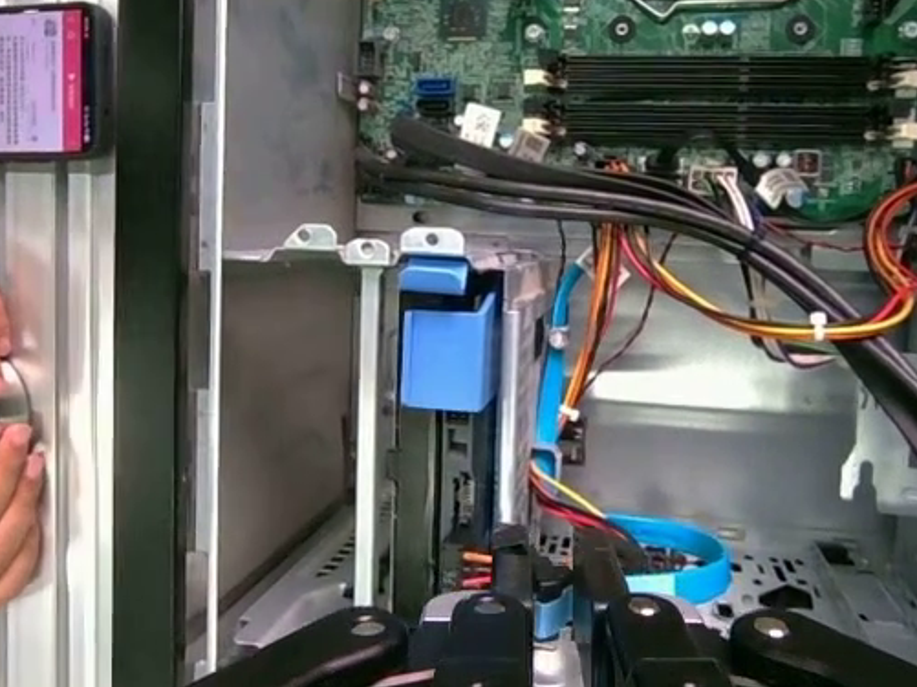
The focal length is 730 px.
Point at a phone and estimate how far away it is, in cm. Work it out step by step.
Location: (17, 79)
Opposite edges: (17, 8), (17, 160)
Span in the image = 160 - 8 = 152 px
Real span ≈ 7.9 cm
Depth = focal length × real span / span in the image = 730 × 7.9 / 152 = 37.9 cm
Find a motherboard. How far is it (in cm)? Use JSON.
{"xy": [679, 0], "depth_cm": 31.2}
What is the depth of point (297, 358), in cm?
29.6
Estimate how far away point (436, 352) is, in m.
0.192
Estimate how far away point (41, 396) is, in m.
0.398
